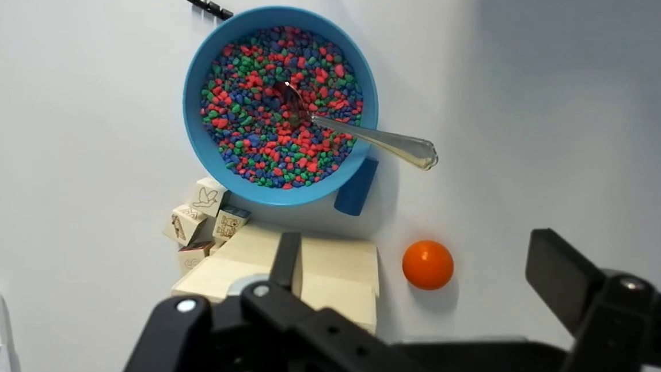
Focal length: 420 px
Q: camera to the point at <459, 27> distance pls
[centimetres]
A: 41.8
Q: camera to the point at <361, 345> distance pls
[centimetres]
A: 8.6
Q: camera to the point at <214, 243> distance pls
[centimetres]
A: 47.9
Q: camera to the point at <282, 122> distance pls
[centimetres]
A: 42.8
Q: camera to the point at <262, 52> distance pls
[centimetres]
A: 40.0
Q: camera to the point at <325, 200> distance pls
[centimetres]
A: 46.2
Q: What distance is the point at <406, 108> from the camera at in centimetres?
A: 43.6
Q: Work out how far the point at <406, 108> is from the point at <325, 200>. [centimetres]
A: 13.0
